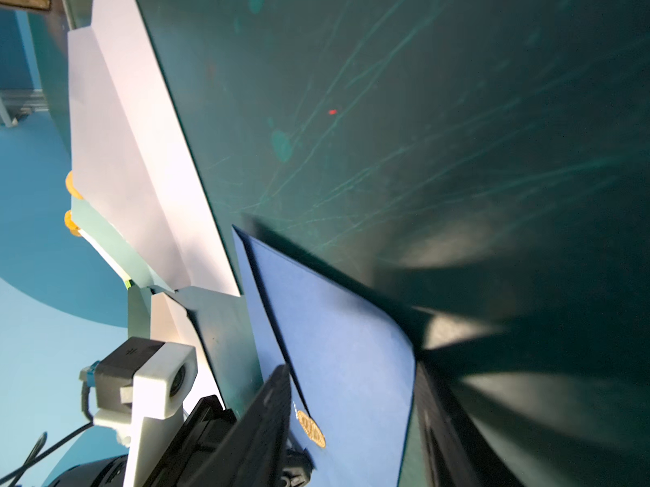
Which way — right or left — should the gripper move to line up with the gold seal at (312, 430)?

left

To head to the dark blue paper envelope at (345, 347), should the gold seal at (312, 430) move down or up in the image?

up

